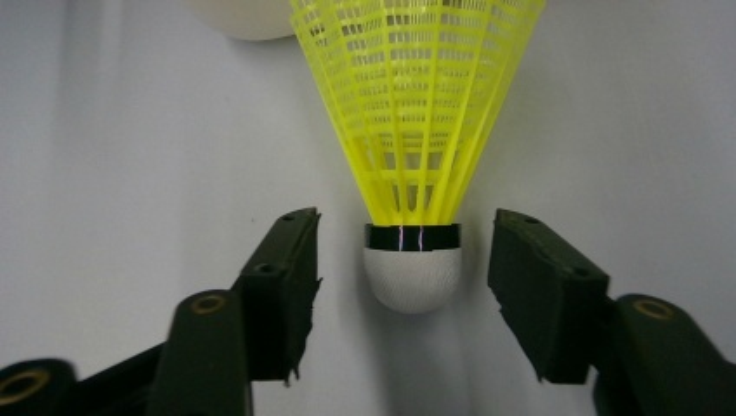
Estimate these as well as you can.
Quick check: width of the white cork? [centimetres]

approx. 2.3 cm

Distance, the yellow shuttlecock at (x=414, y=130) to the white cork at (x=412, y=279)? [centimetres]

approx. 3.6 cm

